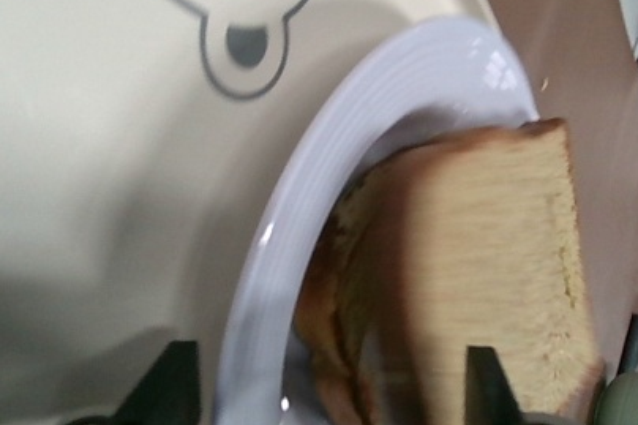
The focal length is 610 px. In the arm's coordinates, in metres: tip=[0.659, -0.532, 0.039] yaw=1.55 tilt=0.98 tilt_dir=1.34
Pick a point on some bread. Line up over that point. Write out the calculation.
Bread: pixel (476, 248)
Going straight down, the gripper lands at: (219, 342)
Gap right in the picture ≈ 0.068 m
Gap up in the picture ≈ 0.018 m
Picture right, in the arm's axes = (cos(yaw), sin(yaw)) = (cos(1.55), sin(1.55)) = (0.021, 1.000)
Picture up, in the arm's axes = (-sin(yaw), cos(yaw)) = (-1.000, 0.021)
Move = gap right × picture right + gap up × picture up = 0.068 × (0.021, 1.000) + 0.018 × (-1.000, 0.021) = (-0.017, 0.068) m
Target = tip + move = (0.659, -0.532) + (-0.017, 0.068) = (0.642, -0.464) m
Length of the move = √((-0.017)² + 0.068²) = 0.070 m
Lined up before moving (within 0.02 m)? 0.070 ≥ 0.02, so no
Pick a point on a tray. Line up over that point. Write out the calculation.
Tray: pixel (51, 89)
Going straight down, the gripper lands at: (219, 342)
Gap right in the picture ≈ -0.041 m
Gap up in the picture ≈ 0.084 m
Picture right, in the arm's axes = (cos(yaw), sin(yaw)) = (cos(1.55), sin(1.55)) = (0.021, 1.000)
Picture up, in the arm's axes = (-sin(yaw), cos(yaw)) = (-1.000, 0.021)
Move = gap right × picture right + gap up × picture up = -0.041 × (0.021, 1.000) + 0.084 × (-1.000, 0.021) = (-0.085, -0.039) m
Target = tip + move = (0.659, -0.532) + (-0.085, -0.039) = (0.574, -0.571) m
Length of the move = √((-0.085)² + (-0.039)²) = 0.094 m
Lined up before moving (within 0.02 m)? 0.094 ≥ 0.02, so no
